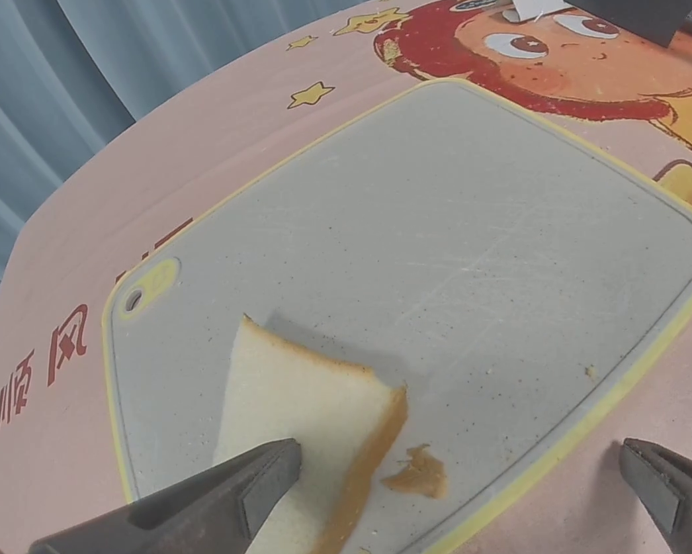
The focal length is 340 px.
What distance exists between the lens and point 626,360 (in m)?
0.08

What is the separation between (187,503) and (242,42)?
1.02 metres

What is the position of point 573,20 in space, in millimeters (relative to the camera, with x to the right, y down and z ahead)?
(182, -231, 213)

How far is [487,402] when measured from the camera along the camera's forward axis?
9.4 centimetres

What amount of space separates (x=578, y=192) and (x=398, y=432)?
0.12 meters

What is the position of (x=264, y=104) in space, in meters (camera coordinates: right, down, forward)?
(-0.073, -0.141, 0.277)

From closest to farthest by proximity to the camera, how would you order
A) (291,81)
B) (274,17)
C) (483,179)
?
(483,179)
(291,81)
(274,17)

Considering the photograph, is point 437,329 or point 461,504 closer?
point 461,504

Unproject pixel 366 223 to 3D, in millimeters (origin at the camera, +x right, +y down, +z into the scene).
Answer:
(9, -24, 152)

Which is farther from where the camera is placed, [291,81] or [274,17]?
[274,17]

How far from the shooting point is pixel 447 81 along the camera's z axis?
0.20 metres

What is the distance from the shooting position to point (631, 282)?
0.09 metres

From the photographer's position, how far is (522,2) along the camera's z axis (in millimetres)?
221

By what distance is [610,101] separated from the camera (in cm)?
14.6

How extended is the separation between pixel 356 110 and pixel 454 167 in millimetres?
97

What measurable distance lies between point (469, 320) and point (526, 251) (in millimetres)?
36

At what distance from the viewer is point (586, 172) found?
124 mm

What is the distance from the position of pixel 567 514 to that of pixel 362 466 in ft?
0.20

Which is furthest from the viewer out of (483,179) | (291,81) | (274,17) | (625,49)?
(274,17)

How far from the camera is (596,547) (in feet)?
0.20

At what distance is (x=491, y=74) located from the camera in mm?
196

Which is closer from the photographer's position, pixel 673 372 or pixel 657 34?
pixel 673 372

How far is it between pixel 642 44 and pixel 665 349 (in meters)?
0.26
